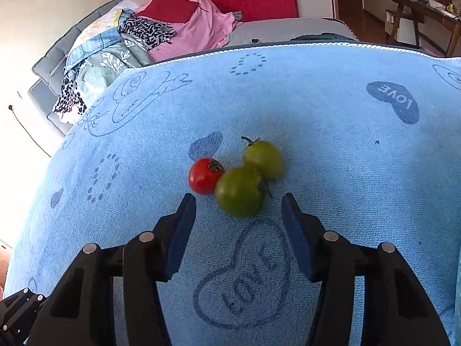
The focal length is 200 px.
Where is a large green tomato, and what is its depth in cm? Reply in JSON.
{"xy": [240, 193], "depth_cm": 12.1}
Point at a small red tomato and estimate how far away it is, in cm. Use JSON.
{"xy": [205, 171], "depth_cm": 14.1}
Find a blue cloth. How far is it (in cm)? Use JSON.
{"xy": [376, 133], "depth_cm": 15.0}
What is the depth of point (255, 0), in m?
2.201
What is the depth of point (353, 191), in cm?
12.7
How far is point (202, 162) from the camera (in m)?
0.145
